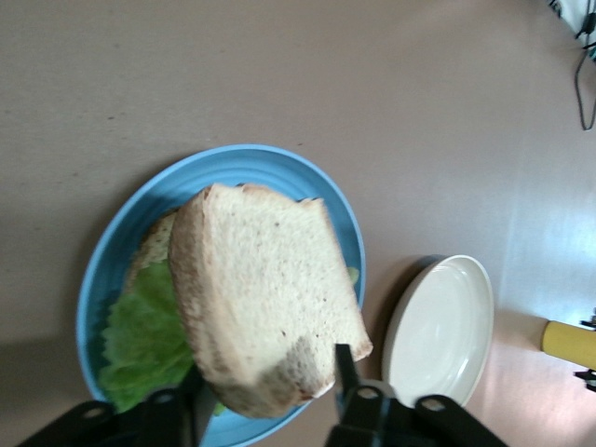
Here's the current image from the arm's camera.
- lens-to-blue plate at (251, 166) distance: 23.5 centimeters
- the green lettuce leaf at (140, 345) distance from viewpoint: 17.8 centimeters
- range to the top toast slice at (265, 299): 13.5 centimeters
